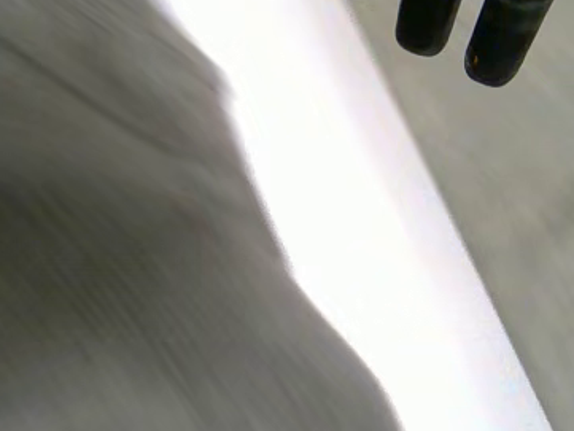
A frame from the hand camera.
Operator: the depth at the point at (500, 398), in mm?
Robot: 532 millimetres
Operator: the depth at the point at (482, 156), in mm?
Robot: 674 millimetres
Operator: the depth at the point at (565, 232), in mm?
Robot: 619 millimetres
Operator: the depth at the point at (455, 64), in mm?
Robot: 707 millimetres
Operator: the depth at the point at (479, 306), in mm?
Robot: 597 millimetres
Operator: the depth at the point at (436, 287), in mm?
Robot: 537 millimetres
